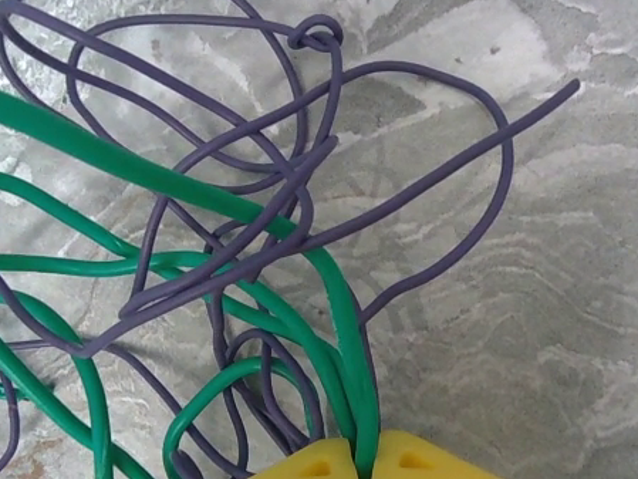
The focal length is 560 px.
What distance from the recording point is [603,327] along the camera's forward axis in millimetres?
92

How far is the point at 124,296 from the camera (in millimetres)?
127

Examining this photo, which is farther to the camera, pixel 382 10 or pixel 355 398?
pixel 382 10

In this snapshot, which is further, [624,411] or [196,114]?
[196,114]

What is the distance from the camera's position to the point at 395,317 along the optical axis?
0.346ft

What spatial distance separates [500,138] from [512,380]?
0.143 feet

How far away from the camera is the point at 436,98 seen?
0.10 metres

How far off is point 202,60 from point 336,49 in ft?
0.10

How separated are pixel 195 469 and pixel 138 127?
0.249ft

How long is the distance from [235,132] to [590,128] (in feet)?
0.22

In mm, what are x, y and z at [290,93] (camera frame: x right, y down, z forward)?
(-6, -30, 114)

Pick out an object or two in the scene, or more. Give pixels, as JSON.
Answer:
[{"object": "green cable", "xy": [353, 344]}]

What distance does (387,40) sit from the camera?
0.11 metres

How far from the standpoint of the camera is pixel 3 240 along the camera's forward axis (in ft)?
0.46

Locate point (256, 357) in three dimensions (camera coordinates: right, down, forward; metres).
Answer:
(-0.013, 0.024, 0.113)

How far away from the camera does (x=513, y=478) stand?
0.10 meters

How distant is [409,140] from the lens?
4.15 inches

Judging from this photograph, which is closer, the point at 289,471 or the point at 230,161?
the point at 289,471
